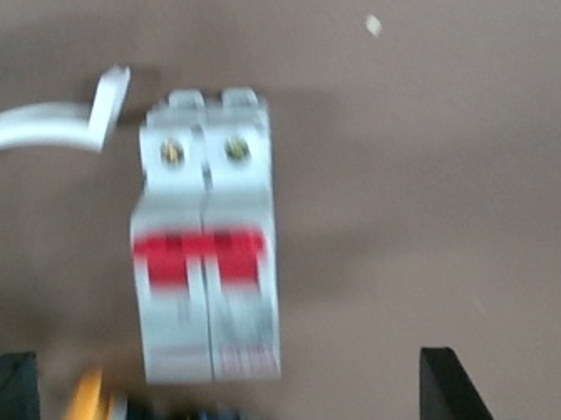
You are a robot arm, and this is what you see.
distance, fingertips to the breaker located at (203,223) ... 0.037 meters
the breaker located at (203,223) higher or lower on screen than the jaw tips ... higher
